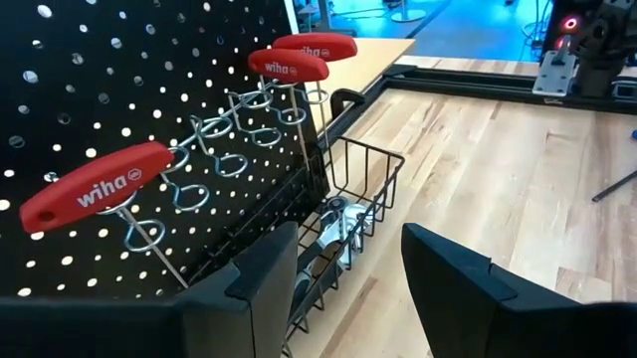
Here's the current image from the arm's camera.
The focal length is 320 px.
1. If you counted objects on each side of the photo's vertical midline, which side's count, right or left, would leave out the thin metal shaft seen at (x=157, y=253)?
right
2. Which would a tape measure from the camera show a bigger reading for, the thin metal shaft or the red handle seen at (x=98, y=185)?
the thin metal shaft
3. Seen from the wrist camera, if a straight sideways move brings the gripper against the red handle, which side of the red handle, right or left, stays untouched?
left
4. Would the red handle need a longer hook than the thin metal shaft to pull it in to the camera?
no
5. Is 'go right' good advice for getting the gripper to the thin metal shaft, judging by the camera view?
no
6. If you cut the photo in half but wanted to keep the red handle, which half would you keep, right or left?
left
